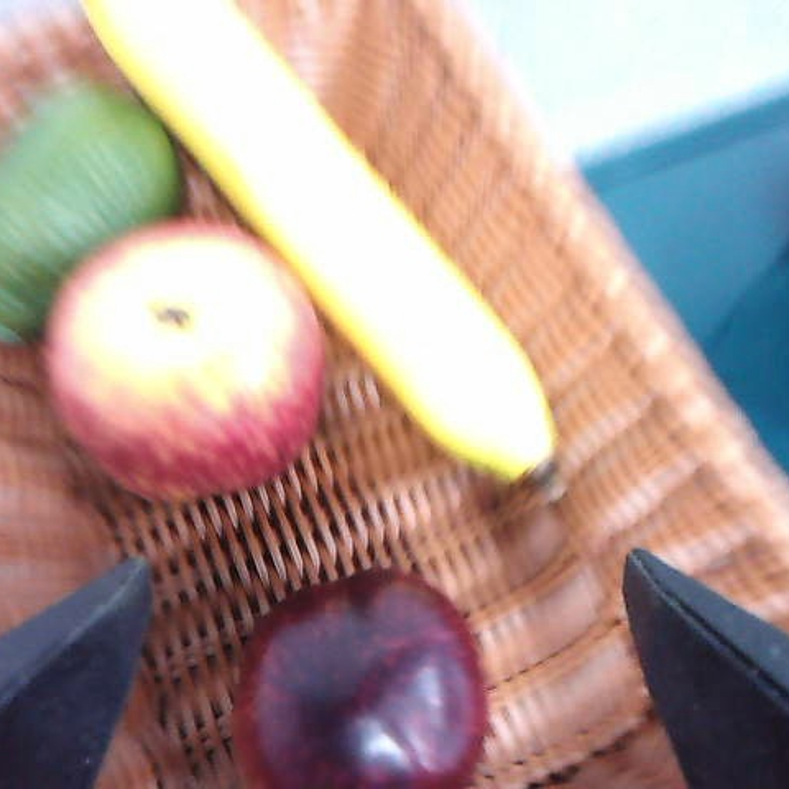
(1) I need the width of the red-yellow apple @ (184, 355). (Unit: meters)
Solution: About 0.067 m.
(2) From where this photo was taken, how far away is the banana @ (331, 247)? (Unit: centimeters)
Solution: About 21.3 cm.
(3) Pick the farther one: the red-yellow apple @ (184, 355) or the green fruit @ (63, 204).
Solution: The green fruit.
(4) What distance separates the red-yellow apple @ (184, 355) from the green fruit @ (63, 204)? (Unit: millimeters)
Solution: About 69 mm.
